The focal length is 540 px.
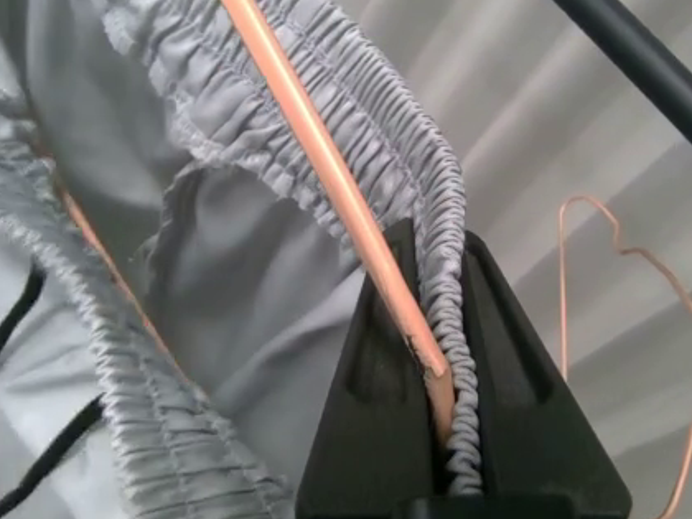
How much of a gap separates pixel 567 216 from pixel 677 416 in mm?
409

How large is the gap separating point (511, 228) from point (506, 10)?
1.410ft

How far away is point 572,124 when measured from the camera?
956 millimetres

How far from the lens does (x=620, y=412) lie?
3.246 feet

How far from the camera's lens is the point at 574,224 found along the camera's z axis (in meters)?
0.985

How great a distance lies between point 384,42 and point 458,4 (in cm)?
20.4

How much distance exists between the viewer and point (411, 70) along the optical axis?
3.923 feet

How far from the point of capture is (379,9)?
118.1 centimetres

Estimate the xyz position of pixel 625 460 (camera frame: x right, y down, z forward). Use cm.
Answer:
(53.6, 38.7, 98.4)

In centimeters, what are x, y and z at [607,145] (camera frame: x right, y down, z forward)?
(46.8, -20.5, 92.1)

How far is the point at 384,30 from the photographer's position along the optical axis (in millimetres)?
1198

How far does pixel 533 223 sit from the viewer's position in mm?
1065

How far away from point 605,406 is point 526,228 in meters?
0.385

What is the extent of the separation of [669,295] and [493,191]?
0.397m

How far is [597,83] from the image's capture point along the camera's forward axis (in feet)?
2.967

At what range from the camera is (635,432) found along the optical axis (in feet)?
3.160

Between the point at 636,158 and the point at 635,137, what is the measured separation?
0.122 feet

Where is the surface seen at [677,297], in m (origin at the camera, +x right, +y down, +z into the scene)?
(0.565, 0.065, 0.866)
